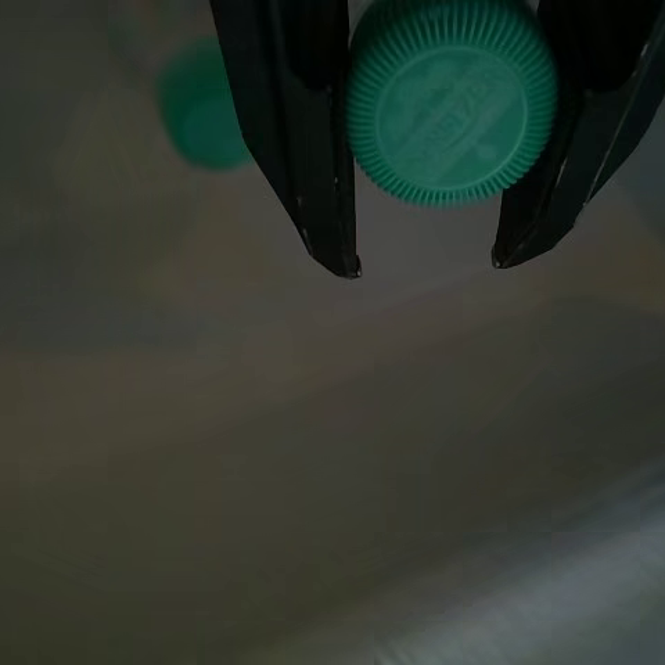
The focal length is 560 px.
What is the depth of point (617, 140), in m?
0.074
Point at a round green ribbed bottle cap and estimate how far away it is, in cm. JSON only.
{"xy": [452, 76], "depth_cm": 6.8}
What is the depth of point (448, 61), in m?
0.067
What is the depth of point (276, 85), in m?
0.067
